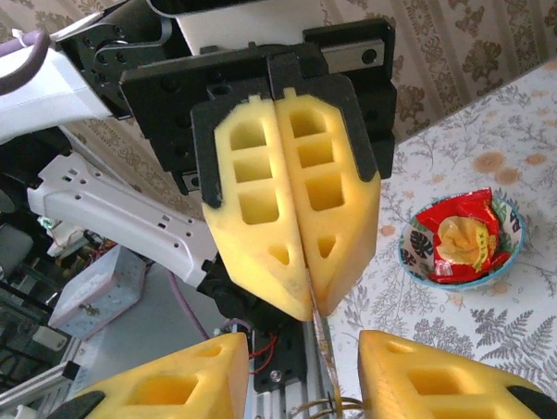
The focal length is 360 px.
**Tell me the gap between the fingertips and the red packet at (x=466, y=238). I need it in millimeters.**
337 millimeters.

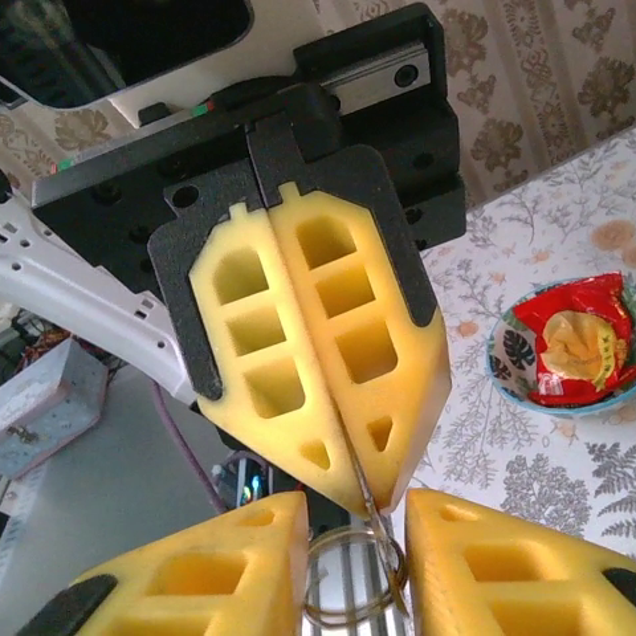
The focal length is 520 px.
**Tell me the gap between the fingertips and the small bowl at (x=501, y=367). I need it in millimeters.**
324 millimeters.

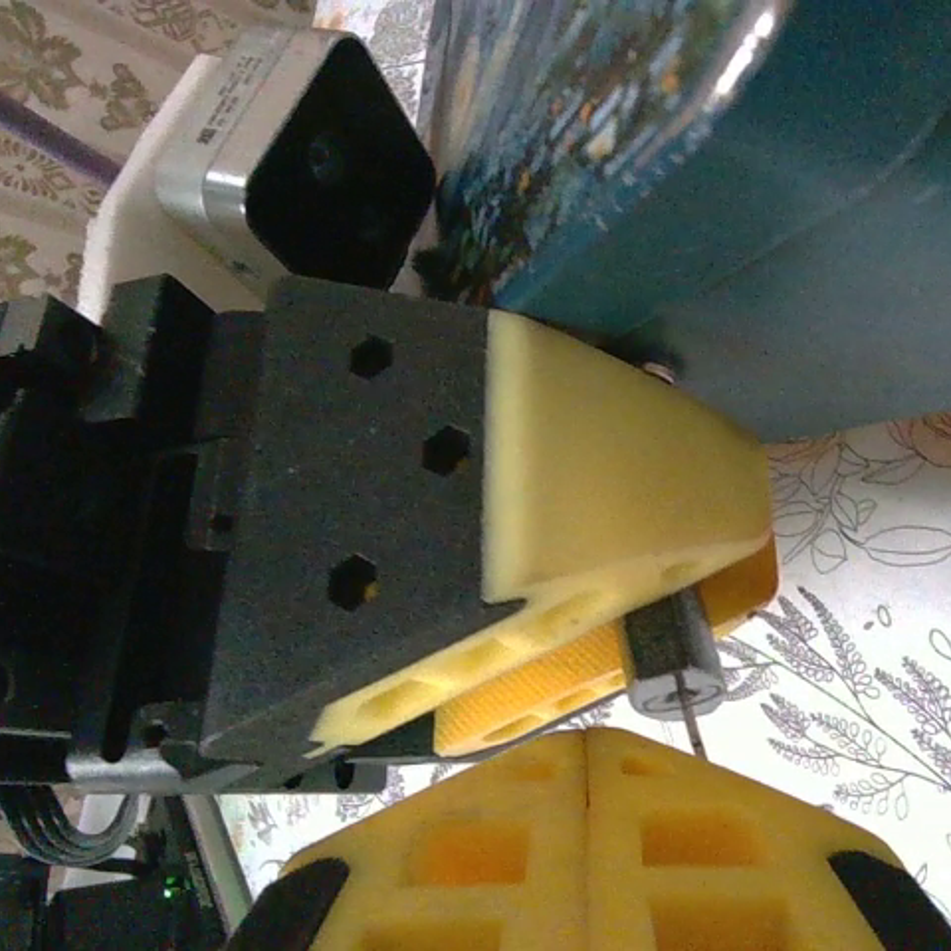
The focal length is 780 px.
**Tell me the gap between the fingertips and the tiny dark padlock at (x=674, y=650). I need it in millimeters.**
18 millimeters.

